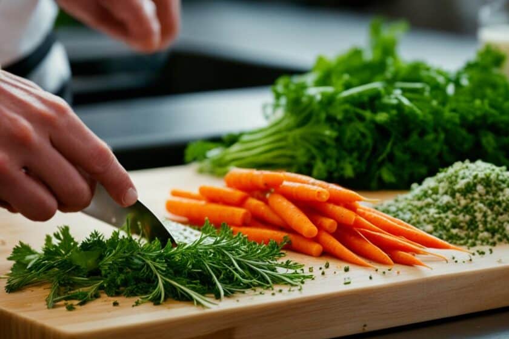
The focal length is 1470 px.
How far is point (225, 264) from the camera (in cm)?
88.8
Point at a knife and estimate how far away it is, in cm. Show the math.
Position in the image: (129, 213)
Opposite edges: (91, 201), (174, 239)
Size in the image = sqrt((174 - 91)^2 + (239 - 201)^2) = 91 px
Physical size: about 6.1 cm
Distance from the camera = focal length * physical size / size in the image = 1470 * 6.1 / 91 = 98.5 cm
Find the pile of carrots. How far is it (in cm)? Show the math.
Position in the image: (305, 218)
Opposite edges: (173, 191), (459, 248)
Size in the image = sqrt((459 - 173)^2 + (248 - 191)^2) = 292 px
Physical size: about 19.4 cm
Distance from the camera = focal length * physical size / size in the image = 1470 * 19.4 / 292 = 97.7 cm
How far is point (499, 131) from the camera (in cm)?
115.1
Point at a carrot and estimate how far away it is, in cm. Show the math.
Position in the image: (403, 230)
Opposite edges: (356, 211), (463, 250)
Size in the image = sqrt((463 - 356)^2 + (250 - 211)^2) = 114 px
Physical size: about 7.4 cm
Distance from the camera = focal length * physical size / size in the image = 1470 * 7.4 / 114 = 95.4 cm
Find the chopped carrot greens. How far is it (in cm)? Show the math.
Position in the image: (151, 268)
Opposite edges: (12, 268), (303, 266)
Size in the image = sqrt((303 - 12)^2 + (268 - 266)^2) = 291 px
Physical size: about 17.6 cm
Distance from the camera = focal length * physical size / size in the image = 1470 * 17.6 / 291 = 88.9 cm
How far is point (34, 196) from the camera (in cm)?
87.4
